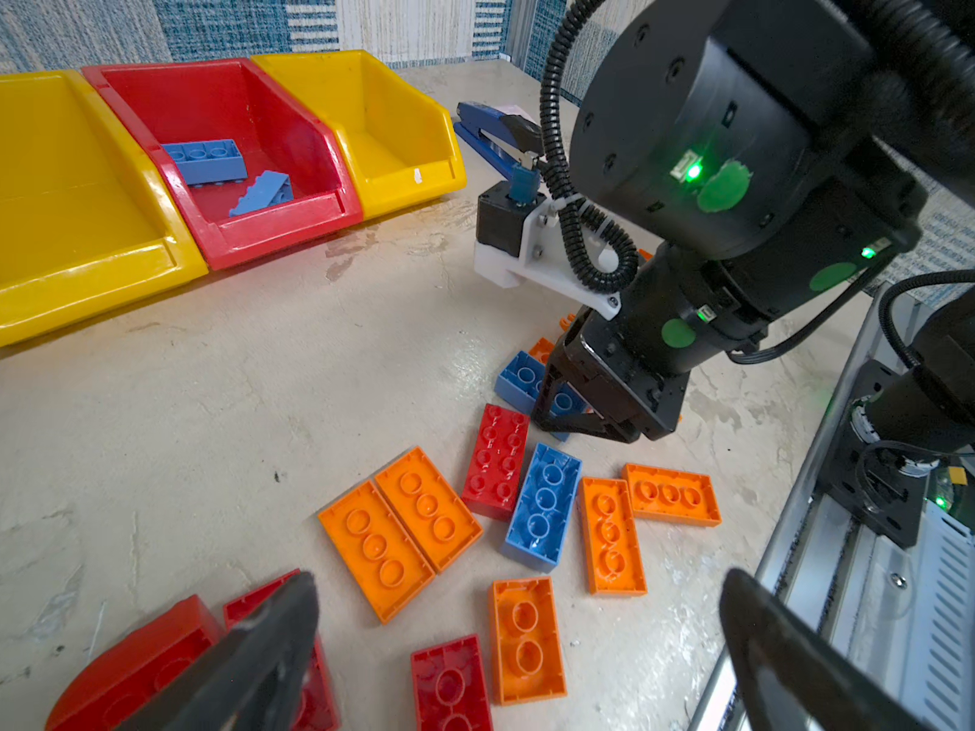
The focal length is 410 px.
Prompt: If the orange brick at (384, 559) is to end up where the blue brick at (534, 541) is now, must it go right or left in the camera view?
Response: right

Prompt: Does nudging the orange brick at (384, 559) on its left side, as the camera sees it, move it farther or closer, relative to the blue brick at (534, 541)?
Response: closer

